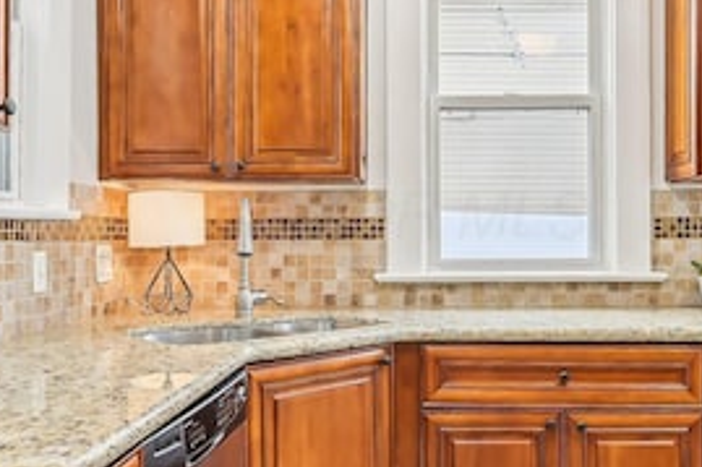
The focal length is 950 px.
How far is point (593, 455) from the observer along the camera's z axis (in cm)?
267

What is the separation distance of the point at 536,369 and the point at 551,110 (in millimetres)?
1083

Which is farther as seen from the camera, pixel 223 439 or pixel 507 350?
pixel 507 350

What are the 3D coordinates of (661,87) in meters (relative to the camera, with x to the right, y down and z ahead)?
(1.10, -0.51, 3.26)

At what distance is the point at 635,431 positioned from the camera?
2659 mm

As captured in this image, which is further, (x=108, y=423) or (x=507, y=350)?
(x=507, y=350)

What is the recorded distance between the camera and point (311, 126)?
300 cm

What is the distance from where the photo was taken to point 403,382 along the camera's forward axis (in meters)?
2.73

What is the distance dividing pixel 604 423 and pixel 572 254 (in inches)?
33.7

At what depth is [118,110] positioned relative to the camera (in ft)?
9.95

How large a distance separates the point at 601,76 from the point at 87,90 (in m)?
1.74

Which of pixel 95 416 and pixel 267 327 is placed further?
pixel 267 327

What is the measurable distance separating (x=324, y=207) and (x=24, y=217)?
1140mm

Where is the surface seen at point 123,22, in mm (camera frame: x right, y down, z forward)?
(-708, -666, 3033)

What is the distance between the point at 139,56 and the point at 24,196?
2.03 feet

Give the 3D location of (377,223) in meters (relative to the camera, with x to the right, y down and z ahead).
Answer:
(0.10, -0.04, 3.38)

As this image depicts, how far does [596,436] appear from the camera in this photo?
8.76ft

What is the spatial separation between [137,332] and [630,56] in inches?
75.5

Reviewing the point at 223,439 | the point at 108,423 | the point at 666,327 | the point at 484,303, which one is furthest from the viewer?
the point at 484,303

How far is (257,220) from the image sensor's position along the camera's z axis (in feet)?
11.1

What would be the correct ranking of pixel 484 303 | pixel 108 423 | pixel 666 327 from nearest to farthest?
pixel 108 423
pixel 666 327
pixel 484 303

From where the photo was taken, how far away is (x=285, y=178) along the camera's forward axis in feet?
9.96

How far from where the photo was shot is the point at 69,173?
2.84 meters
